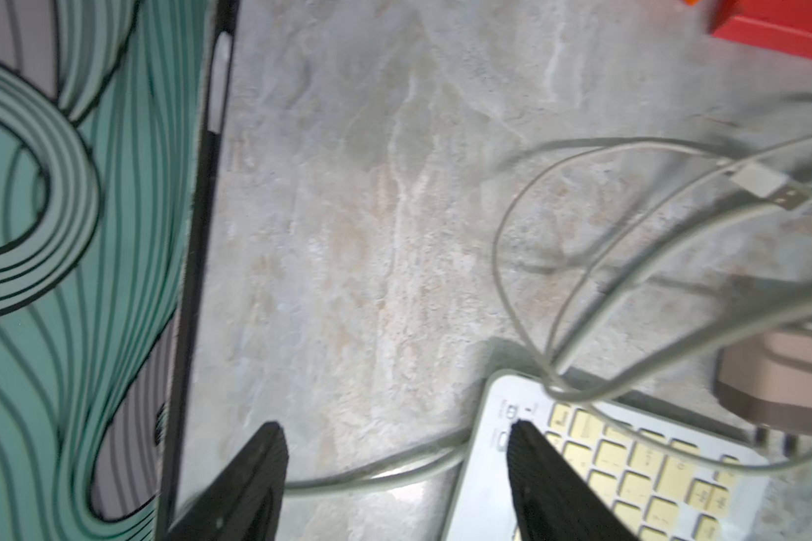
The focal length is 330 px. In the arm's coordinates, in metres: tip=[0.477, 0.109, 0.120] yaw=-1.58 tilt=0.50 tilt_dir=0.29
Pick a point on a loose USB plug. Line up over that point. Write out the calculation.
Loose USB plug: at (766, 186)
Spot straight below the gripper: (423, 335)
Offset right in the image ≈ 0.185 m
Offset up in the image ≈ 0.082 m
Image right, in the arm's axes = (cos(yaw), sin(yaw)) = (cos(-1.58), sin(-1.58)) = (-0.009, -1.000)
Image up, in the arm's axes = (-sin(yaw), cos(yaw)) = (1.000, -0.009)
Move = offset right · image right + offset up · image up = 0.185 · (-0.009, -1.000) + 0.082 · (1.000, -0.009) = (0.080, -0.186) m
New position = tip + move = (0.477, 0.109) + (0.080, -0.186) = (0.557, -0.077) m
Length of the move = √(0.080² + (-0.186)²) = 0.202 m
Lined up before the move (within 0.02 m)? 0.202 ≥ 0.02, so no
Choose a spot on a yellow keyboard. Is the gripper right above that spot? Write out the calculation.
Yellow keyboard: at (633, 465)
Spot straight below the gripper: (423, 335)
Offset right in the image ≈ 0.122 m
Offset up in the image ≈ -0.067 m
Image right, in the arm's axes = (cos(yaw), sin(yaw)) = (cos(-1.58), sin(-1.58)) = (-0.009, -1.000)
Image up, in the arm's axes = (-sin(yaw), cos(yaw)) = (1.000, -0.009)
Move = offset right · image right + offset up · image up = 0.122 · (-0.009, -1.000) + (-0.067) · (1.000, -0.009) = (-0.068, -0.121) m
New position = tip + move = (0.477, 0.109) + (-0.068, -0.121) = (0.409, -0.012) m
Length of the move = √((-0.068)² + (-0.121)²) = 0.139 m
Lined up (within 0.02 m)? 0.139 ≥ 0.02, so no
